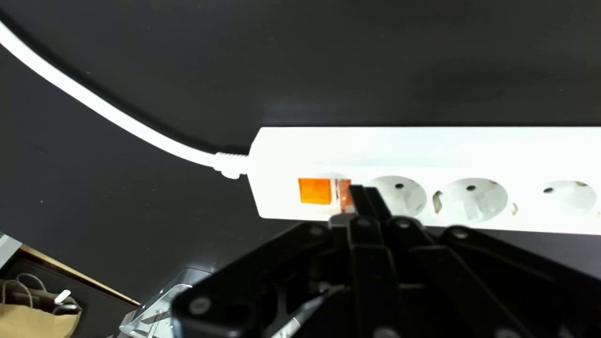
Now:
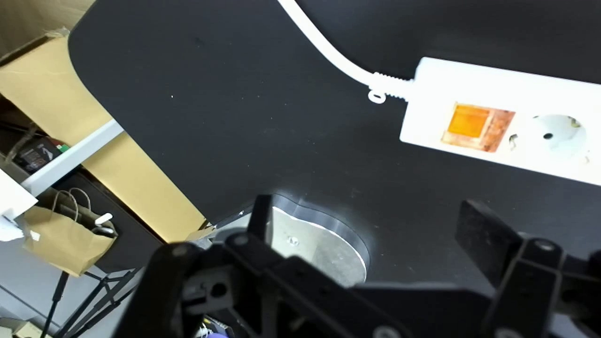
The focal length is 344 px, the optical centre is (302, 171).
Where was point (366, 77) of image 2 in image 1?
[208, 159]
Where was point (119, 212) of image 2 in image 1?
[77, 286]
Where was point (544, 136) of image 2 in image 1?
[396, 186]
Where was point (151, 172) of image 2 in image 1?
hidden
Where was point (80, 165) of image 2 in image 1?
[20, 250]
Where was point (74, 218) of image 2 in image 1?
[29, 304]
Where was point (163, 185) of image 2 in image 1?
hidden
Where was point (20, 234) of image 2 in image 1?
out of view
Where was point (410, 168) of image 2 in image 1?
hidden
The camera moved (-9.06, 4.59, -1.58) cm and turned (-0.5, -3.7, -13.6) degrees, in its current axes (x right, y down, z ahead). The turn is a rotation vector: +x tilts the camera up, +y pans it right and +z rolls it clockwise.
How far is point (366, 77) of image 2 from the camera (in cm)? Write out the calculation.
In image 1: (208, 159)
Lens distortion: small
Corrected for the turn = (208, 159) rotated by (0.5, 3.7, 13.6) degrees = (237, 137)
Disparity in x = 237 − 366 = -129 px
Pixels from centre = 237 − 302 = -65 px
Depth = (focal length × move right − pixels from centre × move ahead) ÷ disparity = (344 × (-9.06) − (-65) × (-1.58)) ÷ (-129) = (-3116.64 − 102.7) ÷ (-129) = -3219.34 ÷ (-129) = 25.0 cm
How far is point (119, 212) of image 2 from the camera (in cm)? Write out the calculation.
In image 1: (77, 286)
Lens distortion: small
Corrected for the turn = (77, 286) rotated by (0.5, 3.7, 13.6) degrees = (89, 227)
Disparity in x = 89 − 119 = -30 px
Pixels from centre = 89 − 302 = -213 px
Depth = (focal length × move right − pixels from centre × move ahead) ÷ disparity = (344 × (-9.06) − (-213) × (-1.58)) ÷ (-30) = (-3116.64 − 336.54) ÷ (-30) = -3453.18 ÷ (-30) = 115.1 cm
